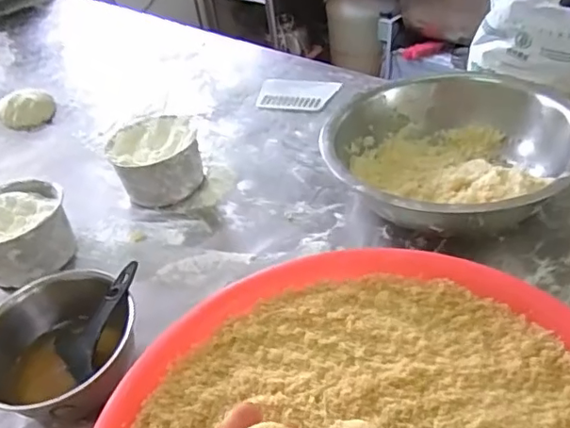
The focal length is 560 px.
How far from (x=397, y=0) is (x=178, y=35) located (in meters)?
1.191

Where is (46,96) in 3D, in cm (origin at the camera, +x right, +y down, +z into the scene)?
(-51.4, -25.3, 121.5)

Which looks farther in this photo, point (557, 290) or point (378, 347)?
point (557, 290)

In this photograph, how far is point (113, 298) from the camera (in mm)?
657

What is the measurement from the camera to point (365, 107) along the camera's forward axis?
0.890m

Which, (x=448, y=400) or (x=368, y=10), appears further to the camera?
(x=368, y=10)

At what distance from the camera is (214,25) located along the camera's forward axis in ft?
9.065

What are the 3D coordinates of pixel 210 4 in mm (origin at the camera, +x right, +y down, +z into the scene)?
(-355, -1001, 2677)

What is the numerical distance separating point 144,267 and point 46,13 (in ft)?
4.008

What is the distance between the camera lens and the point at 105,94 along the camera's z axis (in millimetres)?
1240

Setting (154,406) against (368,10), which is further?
(368,10)

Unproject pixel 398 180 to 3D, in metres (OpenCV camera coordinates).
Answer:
(0.170, -0.050, 0.836)

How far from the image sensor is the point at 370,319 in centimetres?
52.9

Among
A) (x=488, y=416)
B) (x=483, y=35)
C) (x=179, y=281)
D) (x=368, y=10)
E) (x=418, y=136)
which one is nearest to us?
(x=488, y=416)

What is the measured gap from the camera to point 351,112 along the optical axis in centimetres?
88.1

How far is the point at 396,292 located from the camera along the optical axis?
556mm

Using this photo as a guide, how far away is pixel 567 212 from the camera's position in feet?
2.525

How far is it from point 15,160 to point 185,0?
1708 millimetres

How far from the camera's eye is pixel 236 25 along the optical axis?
2767 millimetres

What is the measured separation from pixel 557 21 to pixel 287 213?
4.257 feet

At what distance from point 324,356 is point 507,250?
0.359m

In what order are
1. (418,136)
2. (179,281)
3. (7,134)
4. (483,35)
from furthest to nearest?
(483,35), (7,134), (418,136), (179,281)

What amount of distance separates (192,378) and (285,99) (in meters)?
0.729
